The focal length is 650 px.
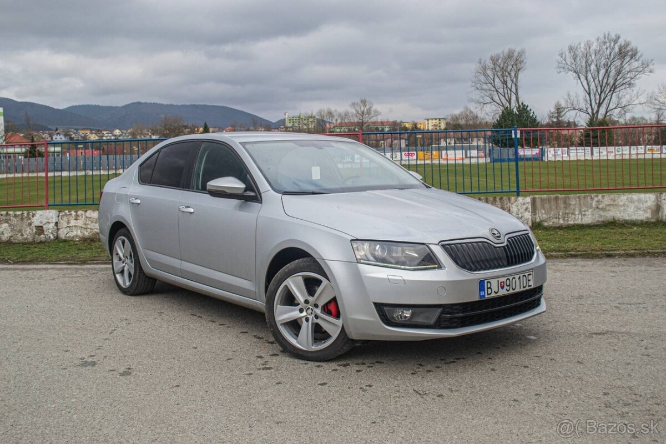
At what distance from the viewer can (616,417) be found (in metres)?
3.24

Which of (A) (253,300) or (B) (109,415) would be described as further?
(A) (253,300)

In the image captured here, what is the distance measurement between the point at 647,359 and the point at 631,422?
1.13 meters

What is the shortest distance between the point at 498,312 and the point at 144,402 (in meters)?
2.22

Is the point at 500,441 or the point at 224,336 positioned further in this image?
the point at 224,336

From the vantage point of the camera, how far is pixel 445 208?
450 cm

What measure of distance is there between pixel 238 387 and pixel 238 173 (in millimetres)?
1884

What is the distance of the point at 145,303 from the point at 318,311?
2611 mm

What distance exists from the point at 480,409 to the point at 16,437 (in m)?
2.33

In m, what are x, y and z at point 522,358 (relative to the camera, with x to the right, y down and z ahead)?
(1.24, 0.89, 4.27)

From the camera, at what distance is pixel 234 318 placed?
5586mm

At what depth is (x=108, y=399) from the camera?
3672 mm

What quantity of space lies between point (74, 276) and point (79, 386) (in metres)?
4.13

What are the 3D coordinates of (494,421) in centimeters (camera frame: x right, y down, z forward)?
(80, 99, 324)

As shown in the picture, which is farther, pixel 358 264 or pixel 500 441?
pixel 358 264

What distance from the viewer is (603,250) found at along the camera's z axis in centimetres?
850

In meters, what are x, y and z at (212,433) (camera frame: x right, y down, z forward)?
(-0.59, 1.03, 3.17)

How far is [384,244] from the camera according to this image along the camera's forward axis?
396 cm

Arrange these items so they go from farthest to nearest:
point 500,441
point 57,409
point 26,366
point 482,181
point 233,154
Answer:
point 482,181 → point 233,154 → point 26,366 → point 57,409 → point 500,441

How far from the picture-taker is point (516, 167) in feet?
37.5

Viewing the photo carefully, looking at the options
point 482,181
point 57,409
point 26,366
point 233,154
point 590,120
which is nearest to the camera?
point 57,409

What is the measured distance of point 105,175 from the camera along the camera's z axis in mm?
12352

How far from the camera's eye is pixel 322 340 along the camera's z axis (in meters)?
4.31
